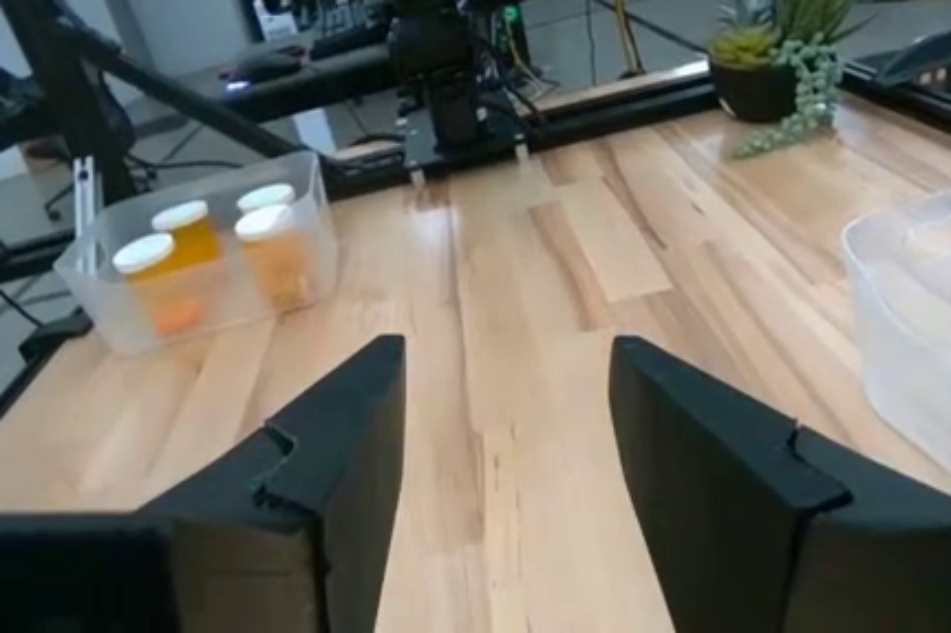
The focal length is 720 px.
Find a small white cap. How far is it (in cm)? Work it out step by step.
Position in the image: (148, 250)
Opposite edges: (113, 264), (173, 243)
Span in the image = sqrt((173 - 113)**2 + (264 - 243)**2) = 64 px
True span ~ 4.6 cm
Depth = focal length * true span / span in the image = 720 * 4.6 / 64 = 51.7 cm
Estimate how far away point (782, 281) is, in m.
0.42
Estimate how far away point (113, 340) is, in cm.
53.8
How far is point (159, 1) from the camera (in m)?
4.49
